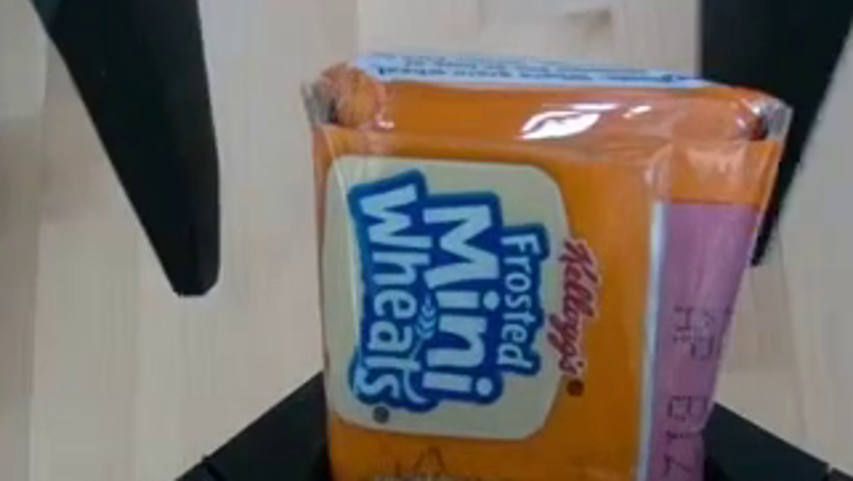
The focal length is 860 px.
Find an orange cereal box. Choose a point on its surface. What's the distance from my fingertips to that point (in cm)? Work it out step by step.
Where the fingertips would meet: pixel (483, 396), depth ≈ 11.0 cm
Orange cereal box: pixel (546, 187), depth ≈ 7.1 cm
Forward = object depth - fingertip depth = 7.1 - 11.0 = -3.9 cm
Right of the fingertips ≈ 0.2 cm
Down from the fingertips ≈ -2.4 cm
Straight-line distance = sqrt(forward^2 + right^2 + down^2) = sqrt((-3.9)^2 + 0.2^2 + (-2.4)^2) = 4.6 cm
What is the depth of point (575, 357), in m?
0.071
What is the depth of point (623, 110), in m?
0.071
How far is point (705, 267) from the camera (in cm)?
7.1
